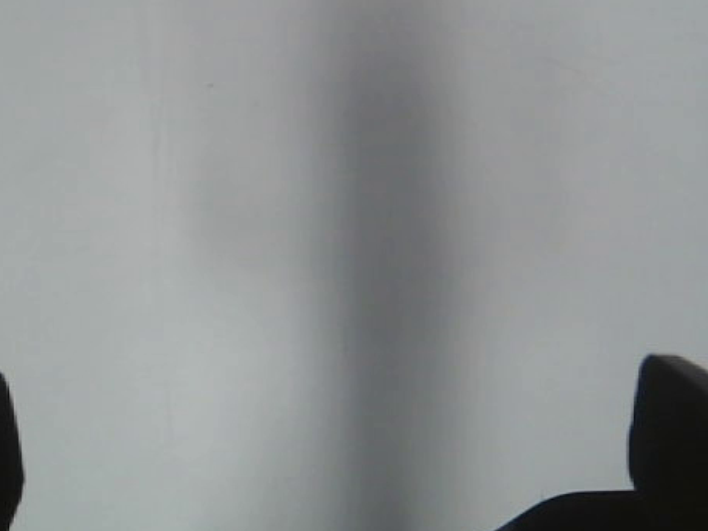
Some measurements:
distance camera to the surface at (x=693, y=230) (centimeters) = 35.5
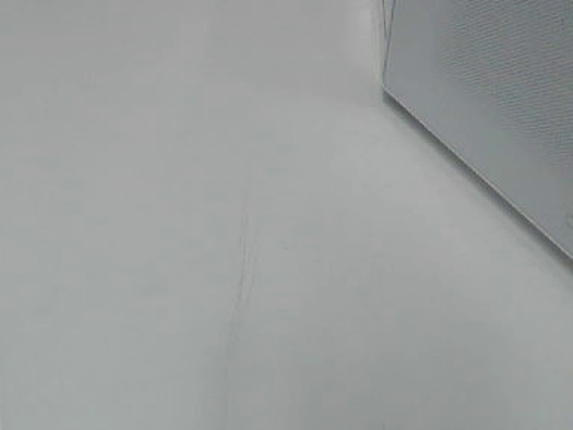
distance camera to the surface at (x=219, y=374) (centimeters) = 41.0
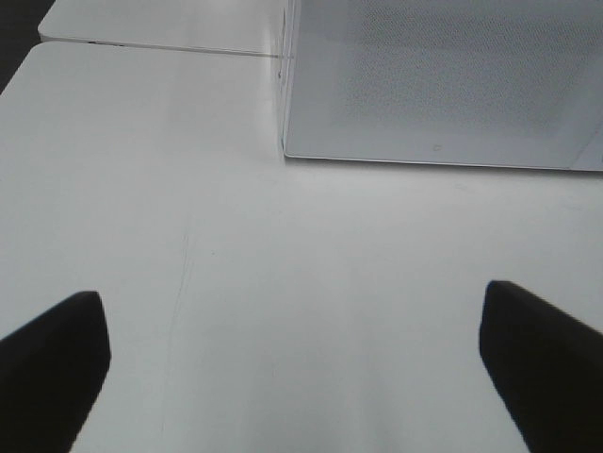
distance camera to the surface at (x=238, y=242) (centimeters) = 45.7
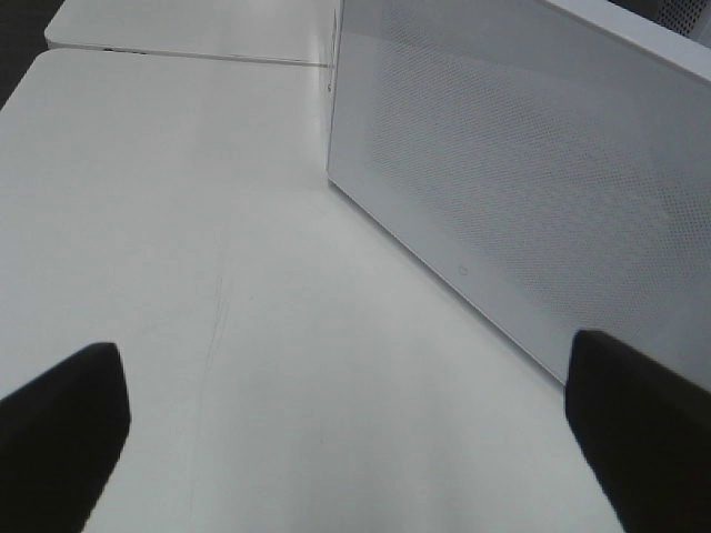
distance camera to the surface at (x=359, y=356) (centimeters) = 41.5
